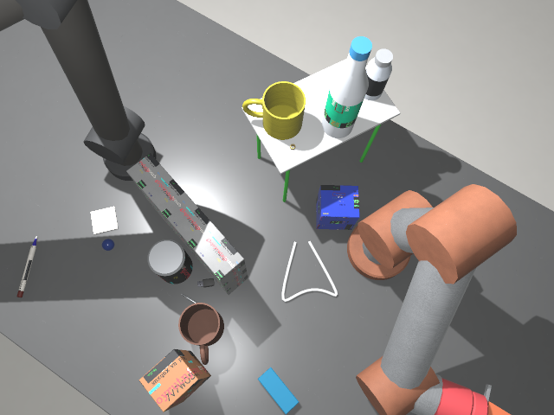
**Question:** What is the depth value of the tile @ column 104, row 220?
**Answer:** Around 103.1 cm.

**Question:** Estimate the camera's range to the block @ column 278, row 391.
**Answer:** Around 91.2 cm.

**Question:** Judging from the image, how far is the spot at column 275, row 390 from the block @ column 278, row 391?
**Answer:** Around 0.5 cm.

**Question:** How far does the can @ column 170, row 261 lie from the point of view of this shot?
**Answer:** Around 89.7 cm.

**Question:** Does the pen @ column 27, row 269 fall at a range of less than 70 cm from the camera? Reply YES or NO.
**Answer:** NO.

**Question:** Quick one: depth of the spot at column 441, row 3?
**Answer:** Around 207.0 cm.

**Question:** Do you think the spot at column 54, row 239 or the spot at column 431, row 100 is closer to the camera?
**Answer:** The spot at column 54, row 239.

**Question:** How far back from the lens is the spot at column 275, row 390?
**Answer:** Around 91.2 cm.

